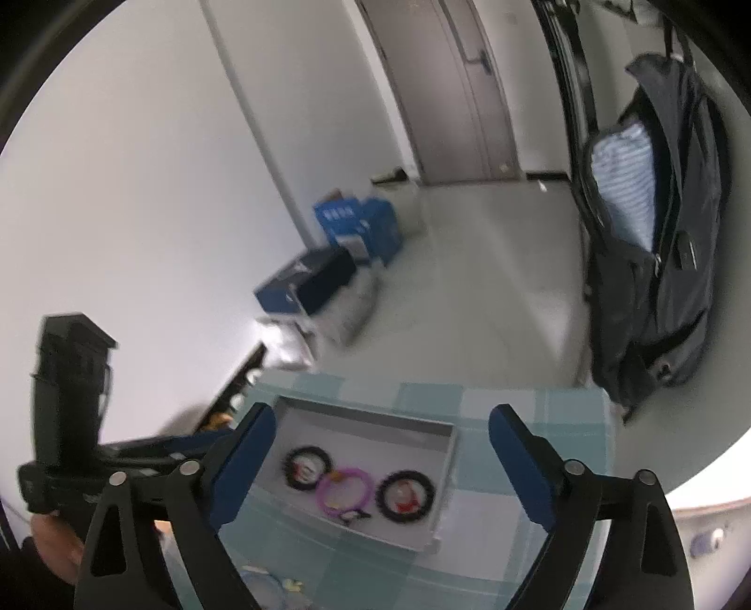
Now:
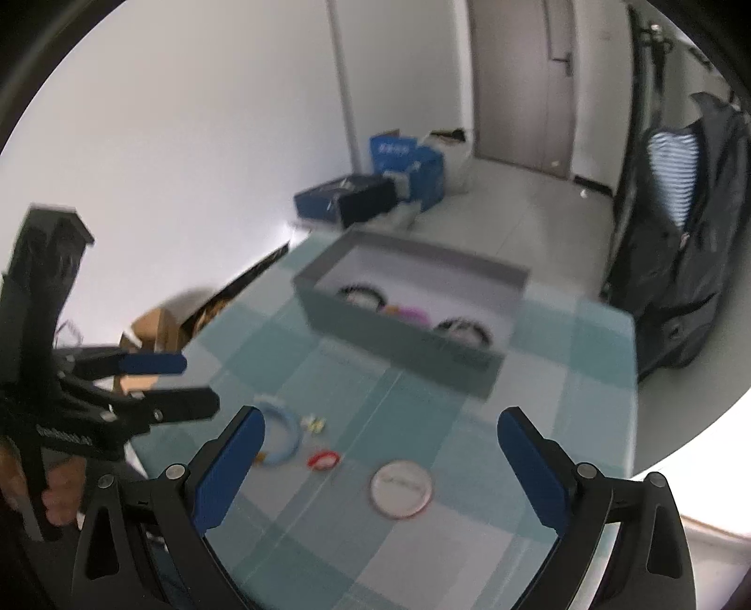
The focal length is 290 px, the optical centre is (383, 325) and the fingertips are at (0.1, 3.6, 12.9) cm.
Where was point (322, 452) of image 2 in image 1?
[305, 606]
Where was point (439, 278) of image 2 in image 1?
[373, 431]
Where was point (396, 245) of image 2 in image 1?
[323, 407]
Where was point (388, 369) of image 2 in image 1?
[344, 531]
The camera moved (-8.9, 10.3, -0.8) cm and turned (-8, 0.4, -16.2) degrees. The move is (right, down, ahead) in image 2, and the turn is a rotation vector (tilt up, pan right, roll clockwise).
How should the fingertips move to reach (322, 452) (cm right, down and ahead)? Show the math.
In image 1: (305, 606)
Lens distortion: too large to triangulate
Depth: about 17.9 cm
Right of the camera: about -4.1 cm
Down from the camera: about 8.5 cm
From the fingertips = (right, down, depth) - fingertips = (-4.1, 8.5, 17.9) - (0.1, 3.6, 12.9) = (-4.2, 4.9, 5.0) cm
If I closed now, would that point be between the fingertips? no
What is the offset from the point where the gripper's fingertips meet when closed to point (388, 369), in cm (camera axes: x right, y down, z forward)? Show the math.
In image 1: (344, 531)
Lens distortion: too large to triangulate
Depth: about 24.4 cm
Right of the camera = (x - centre x) * depth / focal length = (388 - 383) * 24.4 / 290 = 0.4 cm
Down from the camera = (y - centre y) * depth / focal length = (369 - 325) * 24.4 / 290 = 3.7 cm
From the fingertips = (right, down, depth) - fingertips = (0.4, 3.7, 24.4) - (0.1, 3.6, 12.9) = (0.3, 0.1, 11.5) cm
If I closed now, would that point be between the fingertips? no
